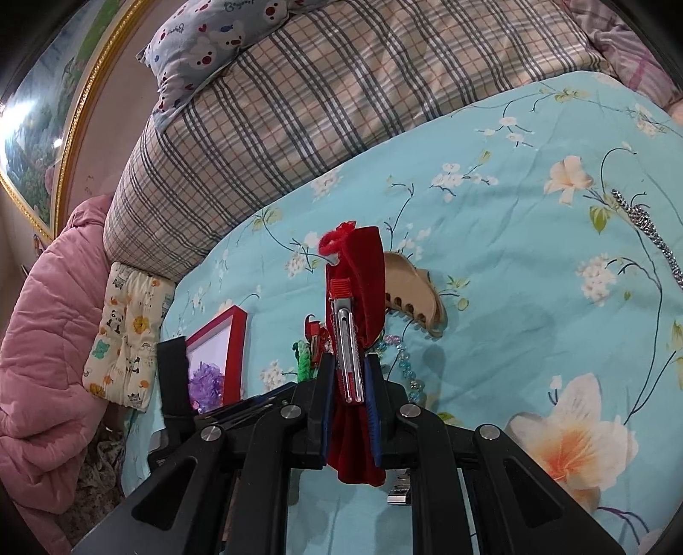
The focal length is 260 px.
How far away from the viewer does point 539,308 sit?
0.498 ft

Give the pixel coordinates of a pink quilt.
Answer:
[42,350]

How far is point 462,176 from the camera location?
25.5 centimetres

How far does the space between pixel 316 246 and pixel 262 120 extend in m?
0.27

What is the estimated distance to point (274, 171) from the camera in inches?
17.63

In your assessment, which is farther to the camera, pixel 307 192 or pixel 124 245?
pixel 124 245

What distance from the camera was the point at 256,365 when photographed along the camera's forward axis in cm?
34.8

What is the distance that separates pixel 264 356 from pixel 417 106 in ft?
1.55

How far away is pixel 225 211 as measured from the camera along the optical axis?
1.701ft

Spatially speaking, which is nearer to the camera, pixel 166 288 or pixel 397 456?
pixel 397 456

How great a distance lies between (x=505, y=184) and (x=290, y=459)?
28.1cm

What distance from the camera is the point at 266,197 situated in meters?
0.50

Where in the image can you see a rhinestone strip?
[649, 235]

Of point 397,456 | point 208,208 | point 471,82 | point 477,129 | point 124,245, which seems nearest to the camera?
point 397,456

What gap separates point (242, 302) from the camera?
1.476 ft

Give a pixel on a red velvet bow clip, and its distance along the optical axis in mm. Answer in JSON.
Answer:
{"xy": [360, 278], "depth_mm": 119}

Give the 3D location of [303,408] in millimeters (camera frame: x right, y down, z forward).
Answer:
(-14, 38, 81)

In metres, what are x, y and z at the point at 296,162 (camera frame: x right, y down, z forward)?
(-0.092, -0.241, 0.437)

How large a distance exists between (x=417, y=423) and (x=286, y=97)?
0.50m

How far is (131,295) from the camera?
62.8 cm
